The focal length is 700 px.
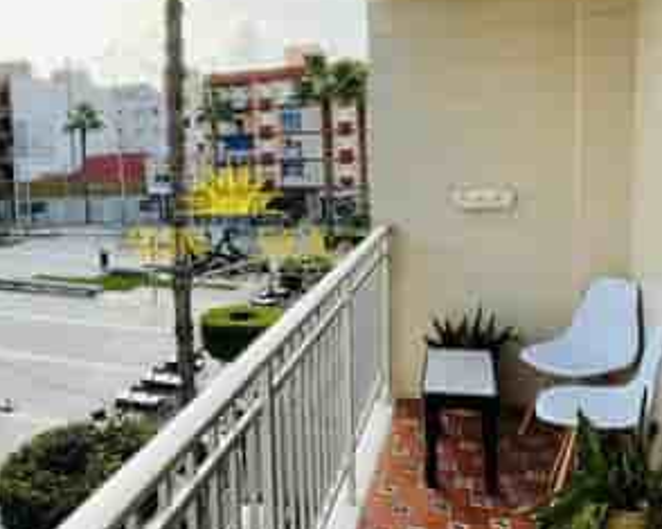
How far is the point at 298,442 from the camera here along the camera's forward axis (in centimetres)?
196

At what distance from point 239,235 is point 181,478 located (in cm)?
2296

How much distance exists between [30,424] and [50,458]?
321cm

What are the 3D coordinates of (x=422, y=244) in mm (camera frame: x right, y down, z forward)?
(452, -122, 3864)

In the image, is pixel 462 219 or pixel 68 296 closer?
pixel 462 219

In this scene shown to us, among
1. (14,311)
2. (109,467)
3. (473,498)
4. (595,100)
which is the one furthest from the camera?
(14,311)

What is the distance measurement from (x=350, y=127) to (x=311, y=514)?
34.0 meters

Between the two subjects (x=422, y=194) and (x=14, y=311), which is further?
(x=14, y=311)

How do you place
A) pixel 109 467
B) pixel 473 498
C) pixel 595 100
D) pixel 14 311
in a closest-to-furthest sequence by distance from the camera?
pixel 473 498, pixel 595 100, pixel 109 467, pixel 14 311

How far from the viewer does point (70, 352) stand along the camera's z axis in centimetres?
1267

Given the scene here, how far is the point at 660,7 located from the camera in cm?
295

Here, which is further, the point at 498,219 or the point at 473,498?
the point at 498,219

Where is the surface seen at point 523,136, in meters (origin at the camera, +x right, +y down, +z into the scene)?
(0.94, -0.67, 3.70)

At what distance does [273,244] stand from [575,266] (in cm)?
772

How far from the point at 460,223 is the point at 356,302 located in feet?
3.53

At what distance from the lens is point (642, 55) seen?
10.7ft

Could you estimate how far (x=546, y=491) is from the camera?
3033mm

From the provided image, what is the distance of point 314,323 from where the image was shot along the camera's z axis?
2.05m

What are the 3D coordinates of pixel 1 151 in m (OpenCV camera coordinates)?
(-17.82, -6.05, 34.90)

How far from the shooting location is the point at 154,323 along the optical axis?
14.8 m

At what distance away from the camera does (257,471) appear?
5.20ft

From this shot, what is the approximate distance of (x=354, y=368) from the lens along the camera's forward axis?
278 cm

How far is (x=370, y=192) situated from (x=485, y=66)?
88cm
